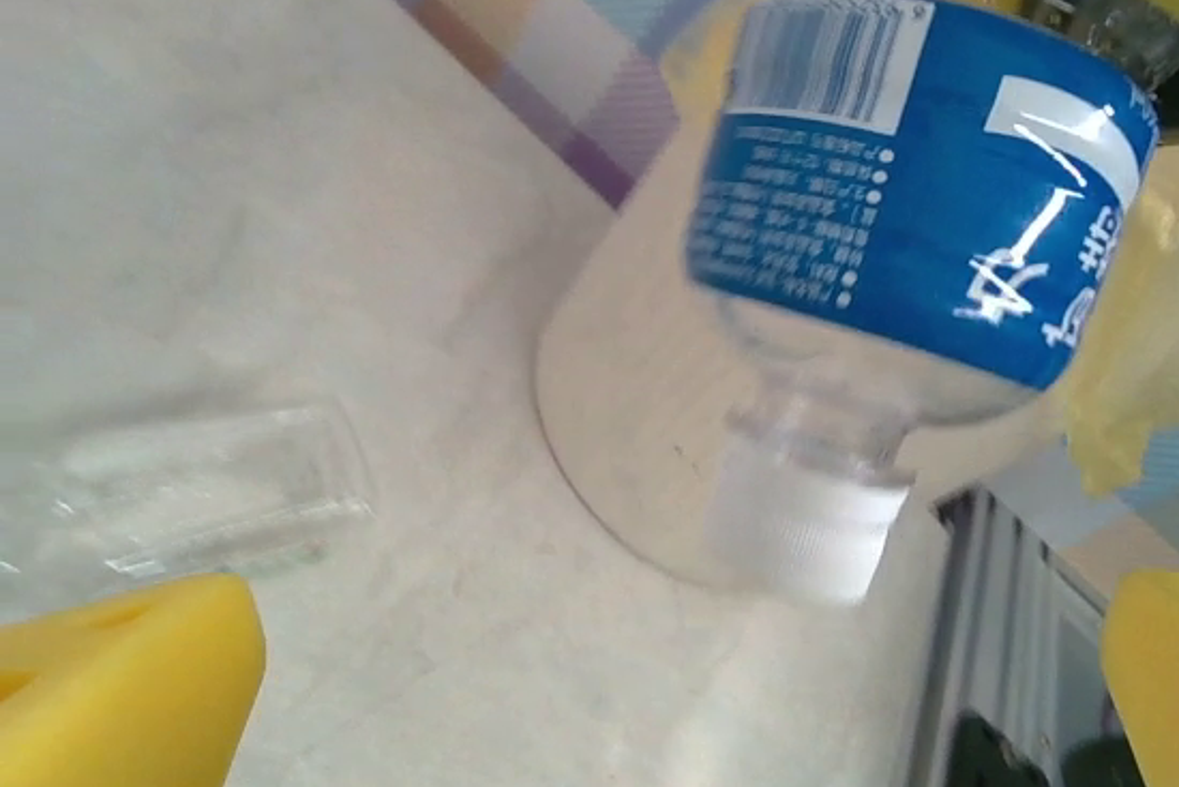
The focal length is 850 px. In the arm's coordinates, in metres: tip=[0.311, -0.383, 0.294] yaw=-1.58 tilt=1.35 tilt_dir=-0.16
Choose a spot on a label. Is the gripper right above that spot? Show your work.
Label: at (927, 164)
Going straight down, the gripper lands: below the image
Gap right in the image ≈ 0.012 m
Gap up in the image ≈ 0.049 m
Image right, in the arm's axes = (cos(yaw), sin(yaw)) = (cos(-1.58), sin(-1.58)) = (-0.009, -1.000)
Image up, in the arm's axes = (-sin(yaw), cos(yaw)) = (1.000, -0.009)
Move = gap right × image right + gap up × image up = 0.012 × (-0.009, -1.000) + 0.049 × (1.000, -0.009) = (0.049, -0.012) m
Target = tip + move = (0.311, -0.383) + (0.049, -0.012) = (0.360, -0.395) m
Distance to move = √(0.049² + (-0.012)²) = 0.050 m
Lined up (within 0.02 m)? 0.050 ≥ 0.02, so no
